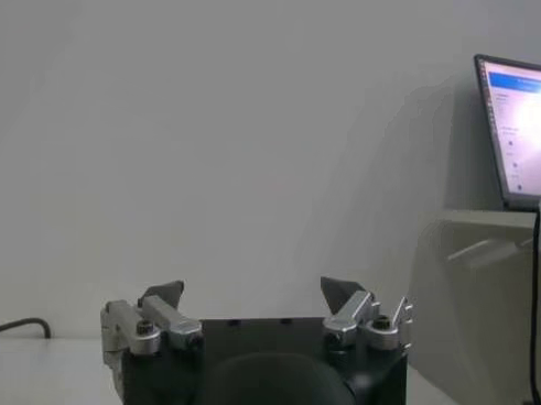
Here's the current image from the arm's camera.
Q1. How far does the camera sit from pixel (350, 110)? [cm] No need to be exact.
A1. Approximately 57 centimeters.

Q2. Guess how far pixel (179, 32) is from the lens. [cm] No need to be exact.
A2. Its depth is about 51 centimeters.

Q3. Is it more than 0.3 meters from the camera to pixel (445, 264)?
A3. yes

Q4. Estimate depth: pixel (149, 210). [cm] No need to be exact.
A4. Around 51 centimeters.

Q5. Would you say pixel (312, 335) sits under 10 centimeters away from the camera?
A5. no

